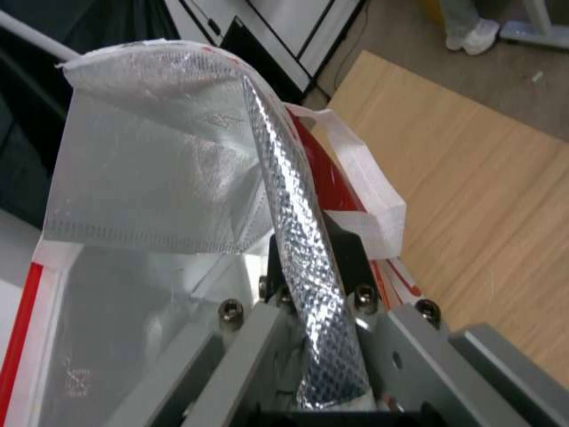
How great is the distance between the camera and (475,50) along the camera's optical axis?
1.337m

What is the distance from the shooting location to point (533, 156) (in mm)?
281

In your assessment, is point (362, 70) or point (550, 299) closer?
point (550, 299)

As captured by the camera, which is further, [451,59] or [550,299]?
[451,59]

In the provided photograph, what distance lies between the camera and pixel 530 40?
112.6 centimetres

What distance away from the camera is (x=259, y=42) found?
245.6cm

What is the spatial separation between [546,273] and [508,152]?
0.109 m

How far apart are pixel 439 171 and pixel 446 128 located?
0.170ft

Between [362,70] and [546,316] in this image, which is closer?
[546,316]

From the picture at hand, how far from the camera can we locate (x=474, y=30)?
1337mm

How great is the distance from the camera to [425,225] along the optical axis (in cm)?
35.0

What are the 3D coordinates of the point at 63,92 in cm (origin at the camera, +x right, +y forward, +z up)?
(-75.1, 96.1, 31.8)

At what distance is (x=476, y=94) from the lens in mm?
1264

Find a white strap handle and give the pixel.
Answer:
(367, 190)

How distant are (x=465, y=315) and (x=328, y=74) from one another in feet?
8.249

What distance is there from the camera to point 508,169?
295 millimetres

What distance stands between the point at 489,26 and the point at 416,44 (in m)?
0.501

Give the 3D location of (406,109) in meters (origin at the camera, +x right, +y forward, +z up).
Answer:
(0.193, 0.456, 0.129)
